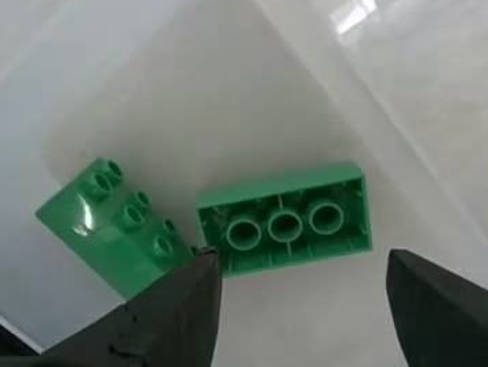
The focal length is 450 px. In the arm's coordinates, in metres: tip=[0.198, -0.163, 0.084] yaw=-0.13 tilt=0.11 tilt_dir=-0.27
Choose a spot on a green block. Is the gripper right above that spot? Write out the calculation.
Green block: pixel (279, 221)
Where the gripper would land: (274, 177)
Error right in the image ≈ 0.001 m
Error up in the image ≈ -0.018 m
Image right, in the arm's axes = (cos(yaw), sin(yaw)) = (cos(-0.13), sin(-0.13)) = (0.992, -0.130)
Image up, in the arm's axes = (-sin(yaw), cos(yaw)) = (0.130, 0.992)
Move = error right · image right + error up · image up = 0.001 · (0.992, -0.130) + (-0.018) · (0.130, 0.992) = (-0.001, -0.018) m
Target = tip + move = (0.198, -0.163) + (-0.001, -0.018) = (0.197, -0.181) m
Distance to move = √((-0.001)² + (-0.018)²) = 0.018 m
Lined up (within 0.02 m)? 0.018 < 0.02, so yes
